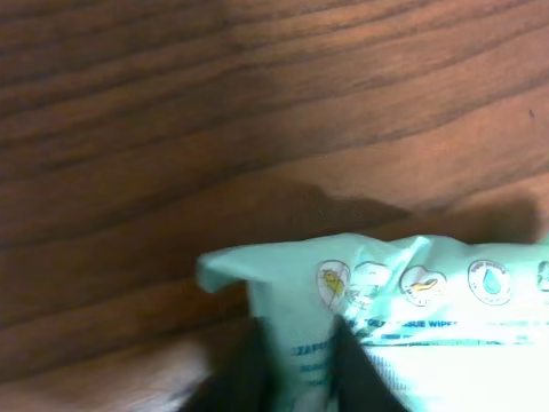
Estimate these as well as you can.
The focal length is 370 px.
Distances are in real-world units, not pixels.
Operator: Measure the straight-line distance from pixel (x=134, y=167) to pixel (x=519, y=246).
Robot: 11.1 cm.
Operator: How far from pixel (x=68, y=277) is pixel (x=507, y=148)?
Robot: 13.5 cm.
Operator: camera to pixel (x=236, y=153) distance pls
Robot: 10.1 cm.
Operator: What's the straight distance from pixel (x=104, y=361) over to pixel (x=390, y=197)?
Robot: 9.1 cm.
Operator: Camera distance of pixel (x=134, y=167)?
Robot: 9.6 cm.
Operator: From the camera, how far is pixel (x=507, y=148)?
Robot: 11.8 cm.
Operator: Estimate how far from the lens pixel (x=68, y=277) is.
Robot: 9.5 cm.
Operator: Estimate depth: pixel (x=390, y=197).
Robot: 11.1 cm.
